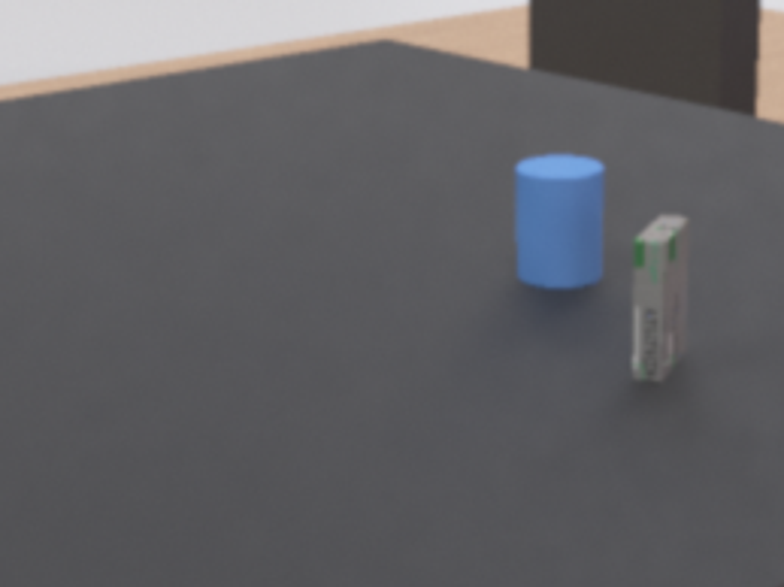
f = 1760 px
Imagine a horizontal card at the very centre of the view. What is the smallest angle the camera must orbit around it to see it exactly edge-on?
18 deg
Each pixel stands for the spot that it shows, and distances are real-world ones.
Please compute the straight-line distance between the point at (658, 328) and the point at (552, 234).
6.2 in
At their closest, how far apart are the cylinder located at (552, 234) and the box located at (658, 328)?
4.4 in
